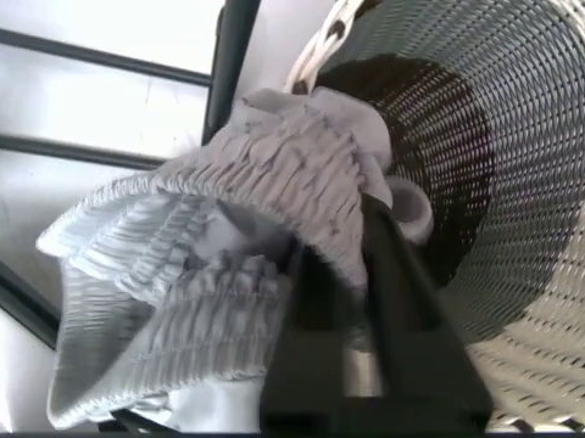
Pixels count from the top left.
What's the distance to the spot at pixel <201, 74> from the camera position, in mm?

610 mm

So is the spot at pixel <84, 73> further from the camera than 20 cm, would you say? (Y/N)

Y

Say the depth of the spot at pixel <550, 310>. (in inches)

13.2 in

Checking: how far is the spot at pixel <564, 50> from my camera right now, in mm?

419 mm

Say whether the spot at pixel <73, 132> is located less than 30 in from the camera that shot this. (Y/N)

Y

